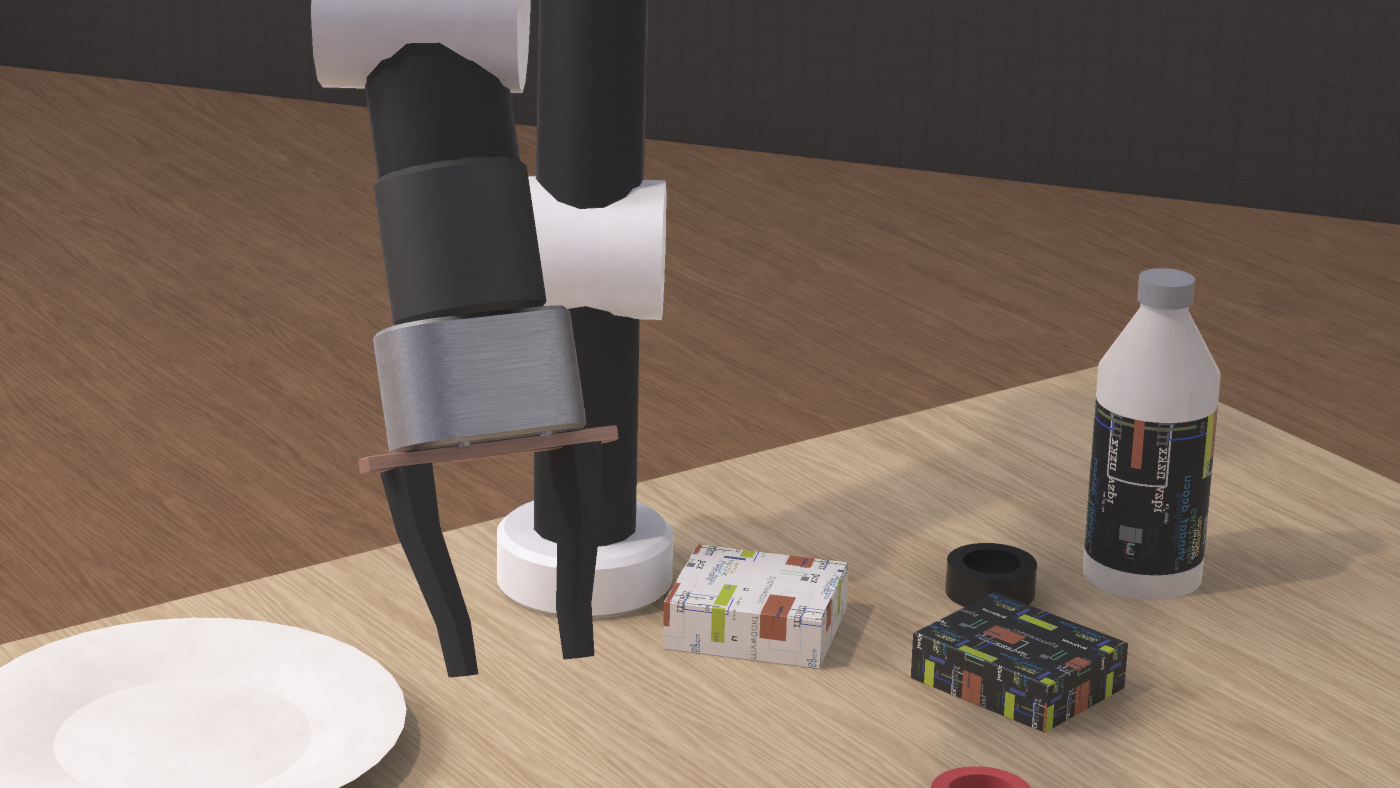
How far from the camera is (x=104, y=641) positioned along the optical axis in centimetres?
162.8

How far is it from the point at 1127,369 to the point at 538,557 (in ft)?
1.09

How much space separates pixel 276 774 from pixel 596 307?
0.30 metres

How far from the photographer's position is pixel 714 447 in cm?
359.5

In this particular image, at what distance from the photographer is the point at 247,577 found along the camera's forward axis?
3243 mm

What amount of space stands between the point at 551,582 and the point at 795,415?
2011mm

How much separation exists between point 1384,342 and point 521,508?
2.42 meters

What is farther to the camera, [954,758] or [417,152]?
[954,758]

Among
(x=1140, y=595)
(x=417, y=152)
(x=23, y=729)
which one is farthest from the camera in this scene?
(x=1140, y=595)

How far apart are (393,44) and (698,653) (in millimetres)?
530

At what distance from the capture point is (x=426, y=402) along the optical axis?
1.21 m

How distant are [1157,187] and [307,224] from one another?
3.950ft

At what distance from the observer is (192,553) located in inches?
129.69

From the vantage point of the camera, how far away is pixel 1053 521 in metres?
1.83

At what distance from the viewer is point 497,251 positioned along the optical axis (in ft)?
4.01

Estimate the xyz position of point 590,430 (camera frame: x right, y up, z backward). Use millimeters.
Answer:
(-44, -15, -1254)

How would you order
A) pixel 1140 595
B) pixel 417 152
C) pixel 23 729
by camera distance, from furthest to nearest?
pixel 1140 595 → pixel 23 729 → pixel 417 152

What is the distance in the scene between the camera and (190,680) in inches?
63.49

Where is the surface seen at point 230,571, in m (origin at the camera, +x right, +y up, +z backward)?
(-0.485, -0.183, -3.255)

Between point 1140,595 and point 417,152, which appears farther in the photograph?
point 1140,595

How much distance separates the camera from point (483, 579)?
1.74 m

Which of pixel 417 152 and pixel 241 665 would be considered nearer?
pixel 417 152

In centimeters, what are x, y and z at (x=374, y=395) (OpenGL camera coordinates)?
(-38.4, -0.2, -371.7)
